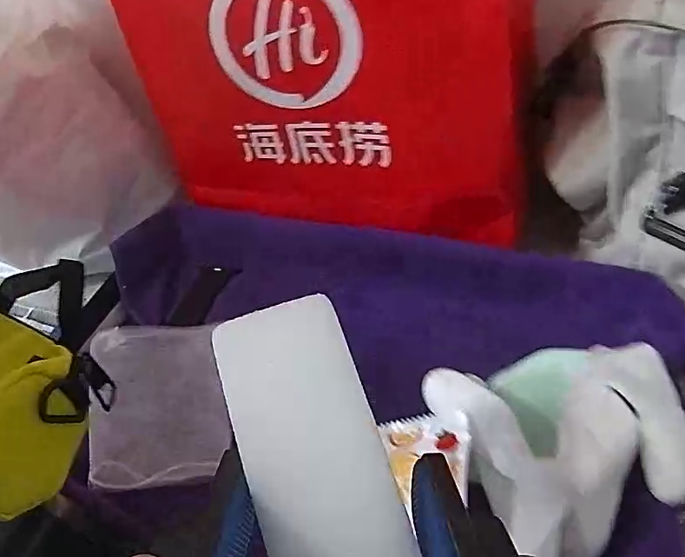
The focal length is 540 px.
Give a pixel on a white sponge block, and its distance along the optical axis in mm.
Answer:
(321, 479), 97 mm

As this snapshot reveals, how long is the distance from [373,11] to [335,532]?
22.3cm

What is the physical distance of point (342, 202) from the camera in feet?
1.046

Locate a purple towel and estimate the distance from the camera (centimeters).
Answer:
(477, 296), 29.5 centimeters

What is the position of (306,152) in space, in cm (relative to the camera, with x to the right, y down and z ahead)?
(-2.0, -7.3, 30.3)

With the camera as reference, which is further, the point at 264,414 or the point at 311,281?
the point at 311,281

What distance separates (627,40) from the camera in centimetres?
21.5

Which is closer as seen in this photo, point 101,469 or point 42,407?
point 42,407

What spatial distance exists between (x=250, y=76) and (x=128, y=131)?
130mm

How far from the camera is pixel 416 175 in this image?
28.7 centimetres

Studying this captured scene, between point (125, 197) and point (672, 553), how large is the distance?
38.8 cm

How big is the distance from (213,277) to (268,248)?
0.154 ft

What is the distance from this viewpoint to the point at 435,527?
8.8 cm

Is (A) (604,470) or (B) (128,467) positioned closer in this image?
(A) (604,470)

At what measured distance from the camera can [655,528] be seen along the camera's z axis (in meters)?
0.164

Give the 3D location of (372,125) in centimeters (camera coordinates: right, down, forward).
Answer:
(1.6, -8.1, 27.5)

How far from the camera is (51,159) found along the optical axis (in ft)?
1.045

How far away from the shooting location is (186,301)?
345 mm

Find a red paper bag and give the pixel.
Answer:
[321, 88]

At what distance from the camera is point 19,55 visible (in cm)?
28.9

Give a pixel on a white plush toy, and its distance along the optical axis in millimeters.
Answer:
(573, 427), 177 millimeters
